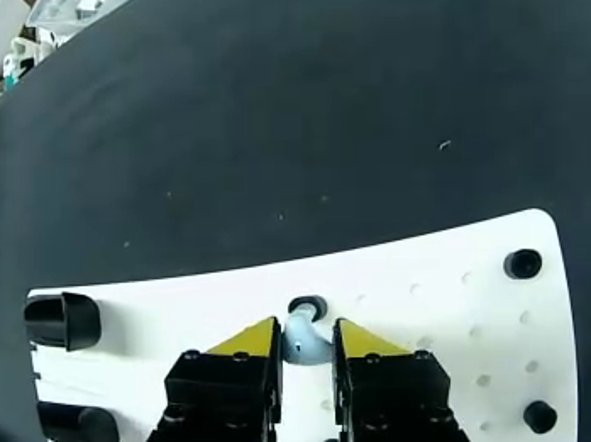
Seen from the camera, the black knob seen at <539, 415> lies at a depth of 8.8 centimetres.
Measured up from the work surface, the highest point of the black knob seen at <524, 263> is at 1.6 centimetres.
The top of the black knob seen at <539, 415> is 1.9 centimetres above the work surface.
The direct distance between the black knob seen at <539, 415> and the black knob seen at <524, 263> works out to 5.9 centimetres.
